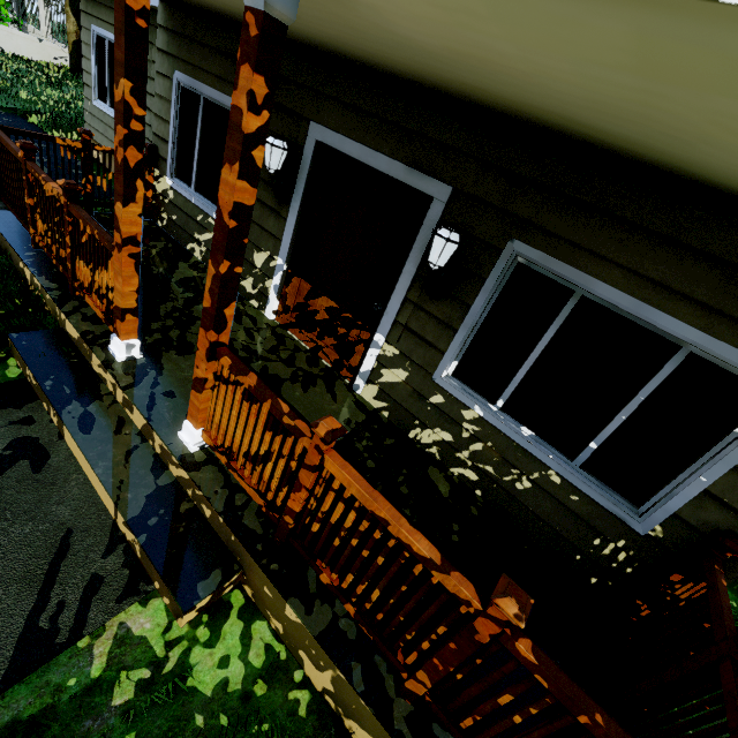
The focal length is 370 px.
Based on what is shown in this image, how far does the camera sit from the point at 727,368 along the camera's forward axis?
2.29 meters

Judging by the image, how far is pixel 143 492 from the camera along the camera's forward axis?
260cm

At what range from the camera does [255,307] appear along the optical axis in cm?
488

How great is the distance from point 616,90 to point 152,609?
136 inches

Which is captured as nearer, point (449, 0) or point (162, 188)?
point (449, 0)

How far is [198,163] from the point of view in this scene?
5.01 metres

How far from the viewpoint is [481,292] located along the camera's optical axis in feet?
10.0

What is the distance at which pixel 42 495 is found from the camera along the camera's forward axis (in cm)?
255

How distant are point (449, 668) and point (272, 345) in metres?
3.41

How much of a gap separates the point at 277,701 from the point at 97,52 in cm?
1130

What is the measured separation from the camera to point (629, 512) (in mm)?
2783

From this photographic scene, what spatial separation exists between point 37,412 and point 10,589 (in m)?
1.45

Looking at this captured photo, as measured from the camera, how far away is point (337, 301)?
412 cm

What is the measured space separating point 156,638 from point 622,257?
374 cm

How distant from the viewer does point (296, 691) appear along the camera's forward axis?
218 centimetres

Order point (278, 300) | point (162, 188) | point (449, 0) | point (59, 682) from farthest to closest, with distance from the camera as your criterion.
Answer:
point (162, 188) > point (278, 300) > point (59, 682) > point (449, 0)

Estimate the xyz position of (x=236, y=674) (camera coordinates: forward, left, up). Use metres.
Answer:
(2.15, 0.77, -1.78)

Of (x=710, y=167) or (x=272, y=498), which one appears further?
(x=272, y=498)

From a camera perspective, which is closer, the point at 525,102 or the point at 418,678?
the point at 418,678

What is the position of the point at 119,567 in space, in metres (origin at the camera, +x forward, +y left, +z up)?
(2.37, 1.60, -1.28)

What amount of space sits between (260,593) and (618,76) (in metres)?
3.08

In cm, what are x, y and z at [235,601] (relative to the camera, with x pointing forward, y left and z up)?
(244, 88, -154)

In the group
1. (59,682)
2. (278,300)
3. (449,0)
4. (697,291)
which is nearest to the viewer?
(449,0)
